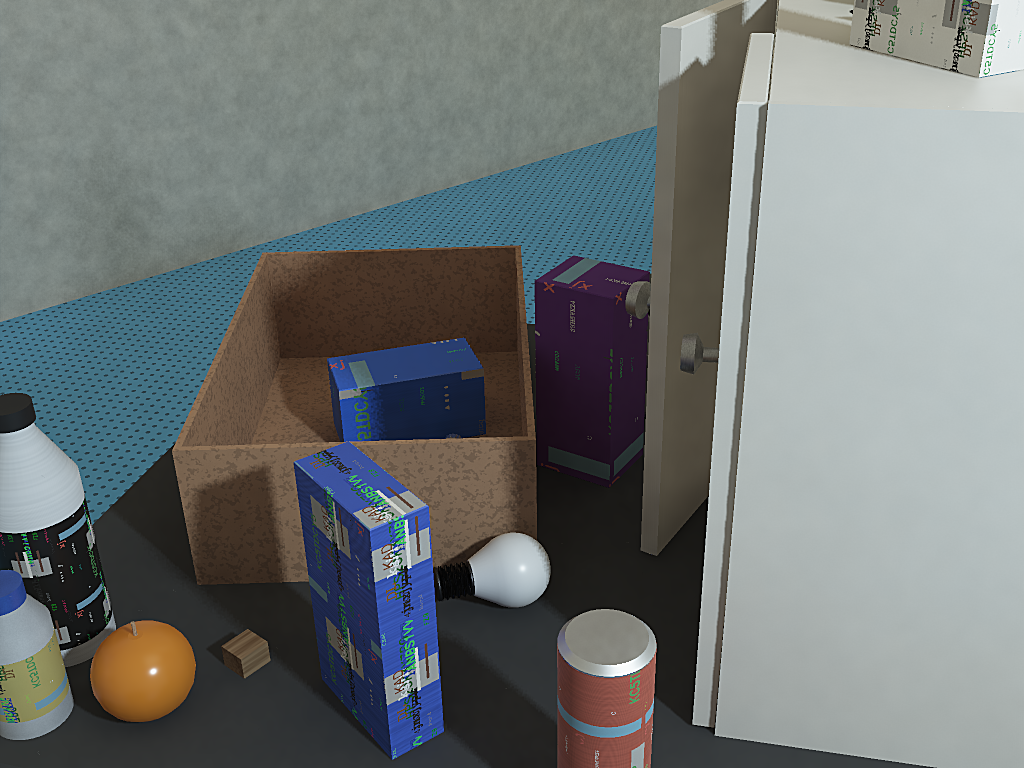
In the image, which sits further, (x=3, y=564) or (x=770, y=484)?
(x=3, y=564)

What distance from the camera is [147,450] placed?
2.678 meters

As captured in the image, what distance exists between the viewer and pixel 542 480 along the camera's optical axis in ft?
3.252

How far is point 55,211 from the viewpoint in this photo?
332.9 centimetres

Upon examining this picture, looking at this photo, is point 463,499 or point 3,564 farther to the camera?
point 463,499

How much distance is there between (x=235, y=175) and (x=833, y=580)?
10.865ft

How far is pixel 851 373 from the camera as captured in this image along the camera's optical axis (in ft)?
1.937

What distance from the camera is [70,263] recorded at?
3.414m

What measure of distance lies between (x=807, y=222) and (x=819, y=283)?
0.033m

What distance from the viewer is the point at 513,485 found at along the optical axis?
837 millimetres

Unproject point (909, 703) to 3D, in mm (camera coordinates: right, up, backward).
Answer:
(237, -190, -682)

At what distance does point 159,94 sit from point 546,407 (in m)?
2.815

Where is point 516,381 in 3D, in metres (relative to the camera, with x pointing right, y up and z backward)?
(0.005, 0.002, -1.146)

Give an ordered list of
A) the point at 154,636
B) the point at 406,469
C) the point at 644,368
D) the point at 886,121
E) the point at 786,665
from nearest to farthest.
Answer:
the point at 886,121 → the point at 786,665 → the point at 154,636 → the point at 406,469 → the point at 644,368

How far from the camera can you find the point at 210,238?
3.702 m

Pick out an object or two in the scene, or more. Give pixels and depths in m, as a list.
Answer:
- box (408, 393): 1.012 m
- bulb (498, 572): 0.813 m

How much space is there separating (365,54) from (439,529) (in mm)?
3274

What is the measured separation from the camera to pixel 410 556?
2.157ft
